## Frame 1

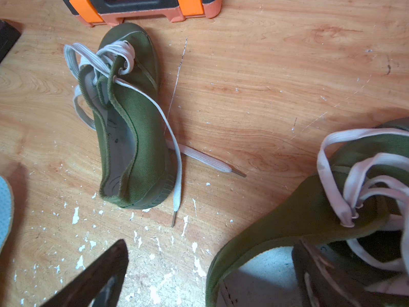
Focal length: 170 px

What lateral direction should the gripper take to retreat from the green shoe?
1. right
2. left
1. right
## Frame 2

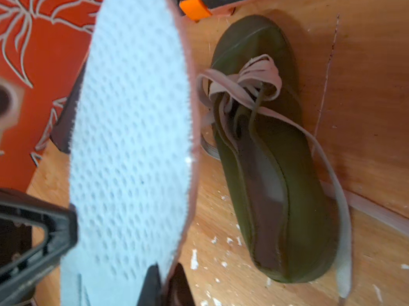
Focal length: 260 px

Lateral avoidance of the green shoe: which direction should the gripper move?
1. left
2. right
1. left
